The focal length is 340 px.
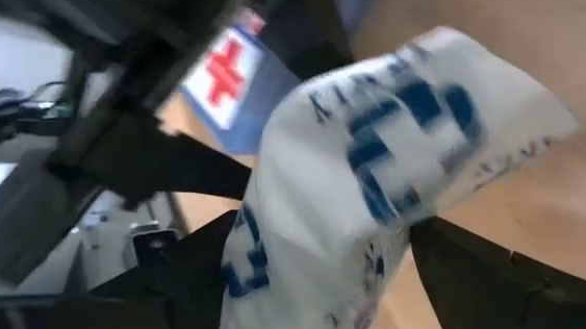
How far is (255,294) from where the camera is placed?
8.0cm

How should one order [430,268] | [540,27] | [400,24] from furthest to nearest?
[400,24], [540,27], [430,268]

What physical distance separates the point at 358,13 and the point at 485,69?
0.12 m

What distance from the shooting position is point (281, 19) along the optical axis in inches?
5.56

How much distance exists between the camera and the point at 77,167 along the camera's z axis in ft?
0.31

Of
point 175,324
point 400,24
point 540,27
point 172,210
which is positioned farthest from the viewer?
point 172,210

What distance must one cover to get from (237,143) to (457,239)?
13.9 centimetres

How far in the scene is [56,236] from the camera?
0.09m

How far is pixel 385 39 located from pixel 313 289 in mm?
139

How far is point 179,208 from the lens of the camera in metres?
0.31

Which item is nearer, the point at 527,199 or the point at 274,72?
the point at 527,199

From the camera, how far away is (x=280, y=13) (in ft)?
0.46

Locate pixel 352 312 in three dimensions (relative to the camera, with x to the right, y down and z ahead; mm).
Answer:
(14, 36, 81)

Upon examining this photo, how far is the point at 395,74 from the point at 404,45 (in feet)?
0.32

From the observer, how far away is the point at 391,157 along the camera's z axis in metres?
0.07

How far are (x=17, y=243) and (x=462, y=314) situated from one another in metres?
0.11

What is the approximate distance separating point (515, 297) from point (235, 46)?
7.01 inches

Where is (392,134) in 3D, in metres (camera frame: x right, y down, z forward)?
(0.022, -0.007, 0.075)

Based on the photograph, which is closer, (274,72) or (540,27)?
(540,27)

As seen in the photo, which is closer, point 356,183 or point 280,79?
point 356,183

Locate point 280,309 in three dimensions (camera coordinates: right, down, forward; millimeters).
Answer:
(-3, 34, 79)

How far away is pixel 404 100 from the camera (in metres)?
0.07

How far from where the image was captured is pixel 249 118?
0.19 m
